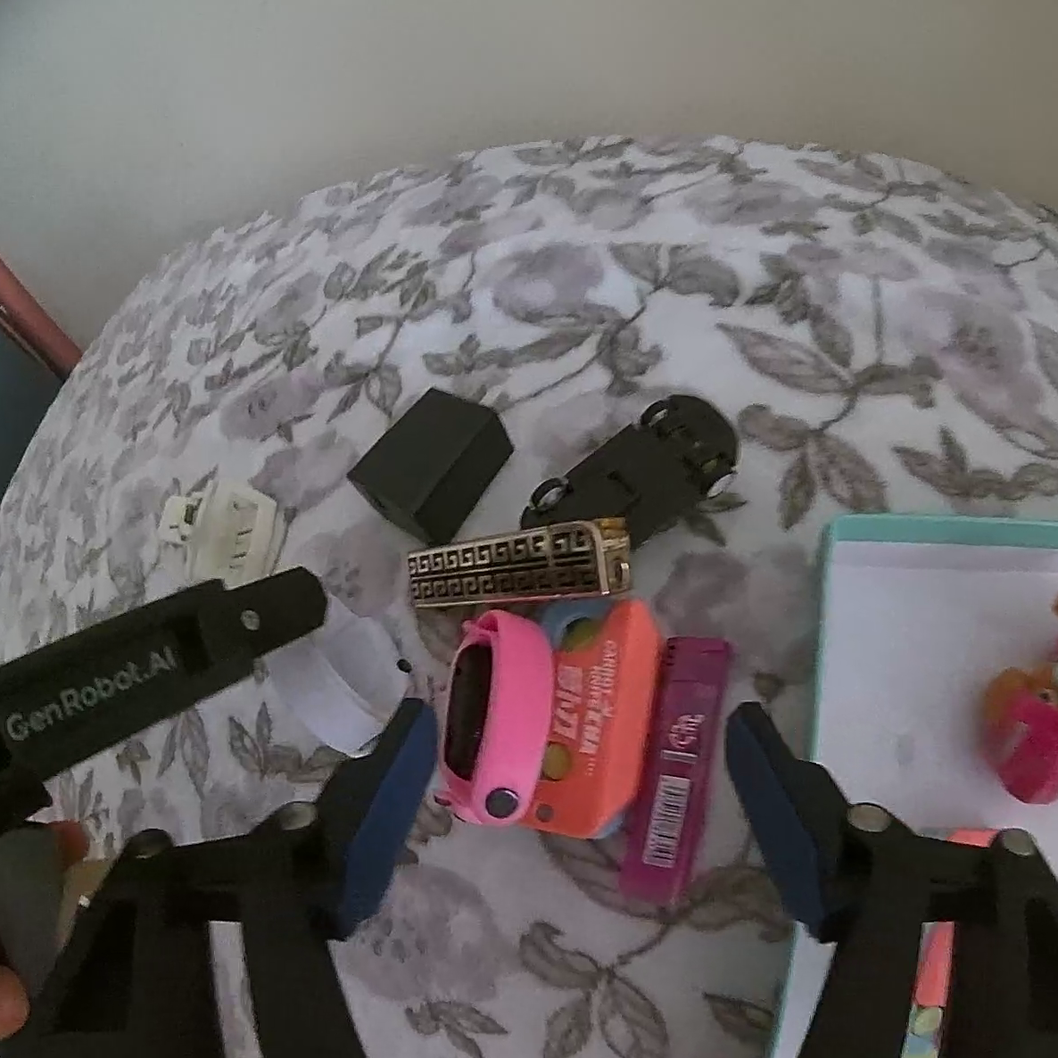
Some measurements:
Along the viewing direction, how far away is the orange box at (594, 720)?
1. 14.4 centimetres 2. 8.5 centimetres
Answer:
1
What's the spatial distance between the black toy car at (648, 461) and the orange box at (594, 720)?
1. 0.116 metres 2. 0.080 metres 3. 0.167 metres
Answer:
2
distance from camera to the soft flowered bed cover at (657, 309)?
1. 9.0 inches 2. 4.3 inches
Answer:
1
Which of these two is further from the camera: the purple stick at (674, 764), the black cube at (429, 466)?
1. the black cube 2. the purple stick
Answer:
1
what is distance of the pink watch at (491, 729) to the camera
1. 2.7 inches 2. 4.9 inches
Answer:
2
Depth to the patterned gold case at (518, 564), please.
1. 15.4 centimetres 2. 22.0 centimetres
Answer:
1
